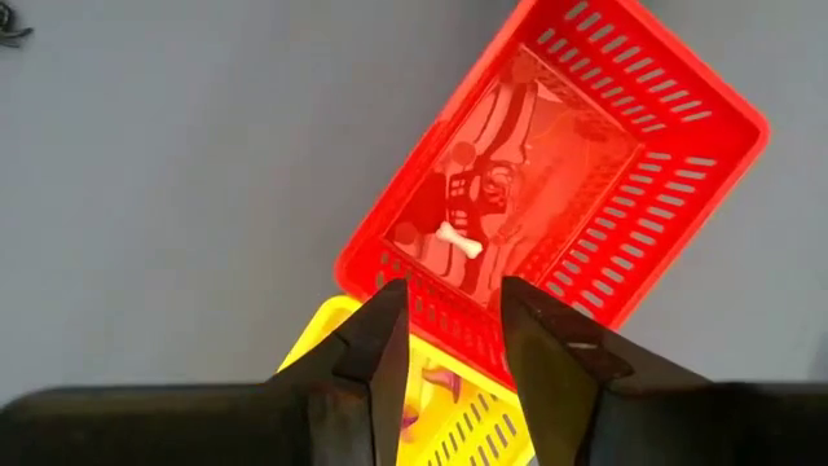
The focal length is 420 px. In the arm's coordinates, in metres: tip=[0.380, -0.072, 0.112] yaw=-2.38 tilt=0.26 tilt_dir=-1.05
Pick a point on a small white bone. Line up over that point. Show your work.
Small white bone: pixel (458, 240)
Going straight down, the gripper lands at: (419, 245)
Gap right in the image ≈ 0.020 m
Gap up in the image ≈ 0.003 m
Image right, in the arm's axes = (cos(yaw), sin(yaw)) = (cos(-2.38), sin(-2.38)) = (-0.724, -0.690)
Image up, in the arm's axes = (-sin(yaw), cos(yaw)) = (0.690, -0.724)
Move = gap right * image right + gap up * image up = 0.020 * (-0.724, -0.690) + 0.003 * (0.690, -0.724) = (-0.012, -0.016) m
New position = tip + move = (0.380, -0.072) + (-0.012, -0.016) = (0.368, -0.088) m
Length of the move = sqrt((-0.012)^2 + (-0.016)^2) = 0.02000 m
Lined up before moving (within 0.02 m)? 0.02000 >= 0.02, so no
